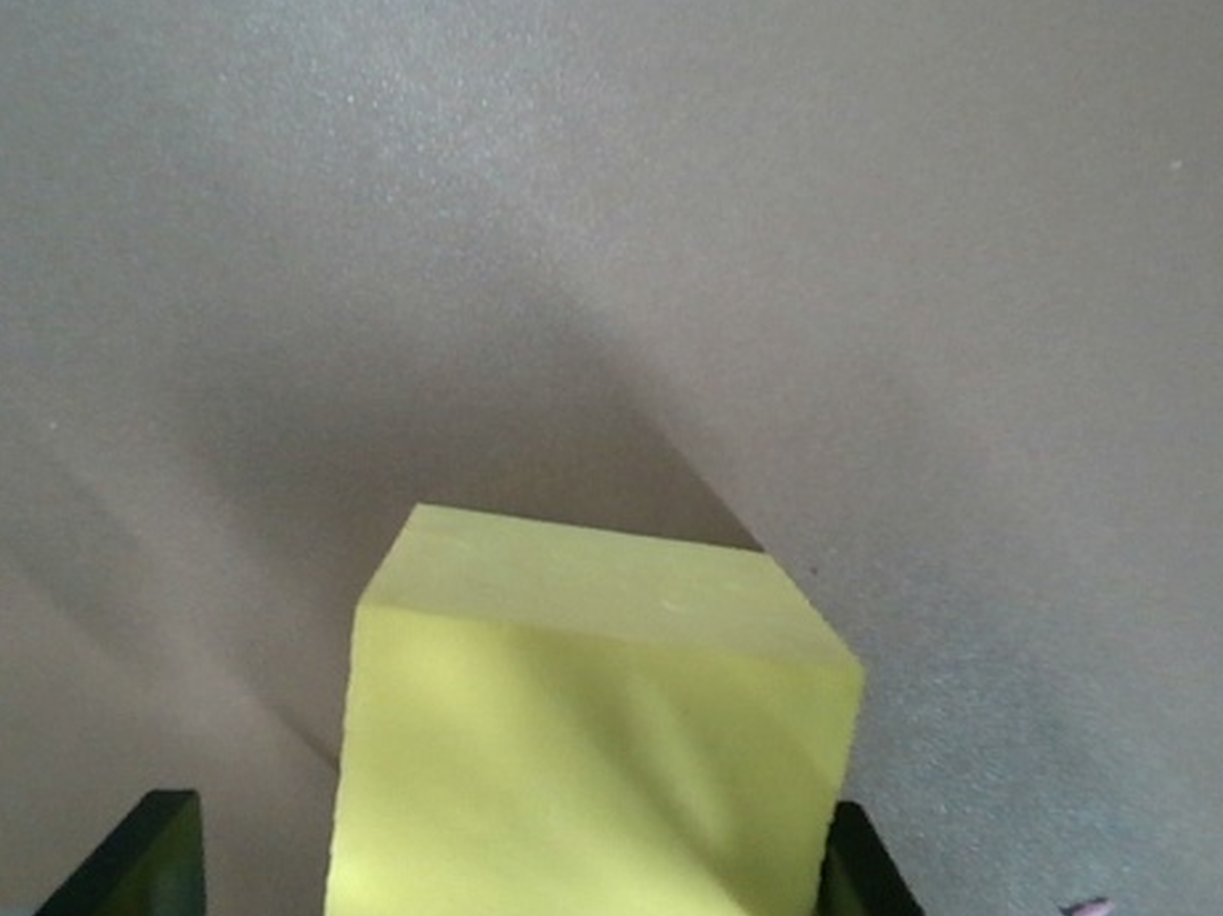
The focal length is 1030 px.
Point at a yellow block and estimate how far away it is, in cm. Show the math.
Location: (600, 723)
Edge pixels: (343, 766), (824, 834)
Size in the image = √((824 − 343)² + (834 − 766)²) = 486 px
Real size ≈ 6.1 cm
Distance = focal length × real size ÷ size in the image = 1030 × 6.1 ÷ 486 = 12.9 cm
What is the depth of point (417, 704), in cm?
12.7
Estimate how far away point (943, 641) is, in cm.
18.9
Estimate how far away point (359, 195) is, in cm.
17.5
